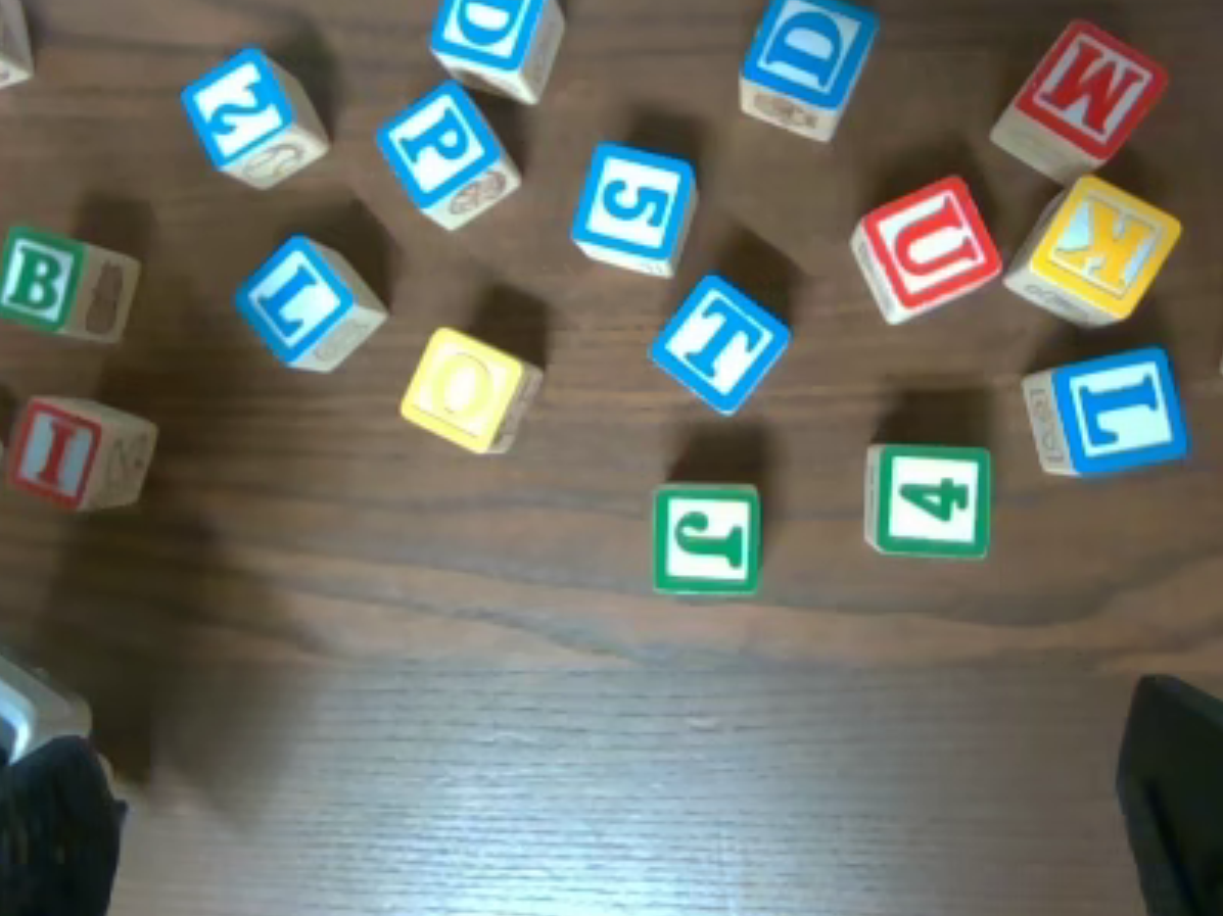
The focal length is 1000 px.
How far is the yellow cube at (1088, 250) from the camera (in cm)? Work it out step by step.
Physical size ≈ 3.3 cm
Opposite edges: (1041, 223), (1147, 285)
Size in pixels = √((1147 − 1041)² + (285 − 223)²) = 123 px
Depth = focal length × physical size ÷ size in pixels = 1000 × 3.3 ÷ 123 = 26.8 cm
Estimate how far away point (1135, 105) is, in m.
0.27
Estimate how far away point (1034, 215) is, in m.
0.30
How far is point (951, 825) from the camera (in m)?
0.30
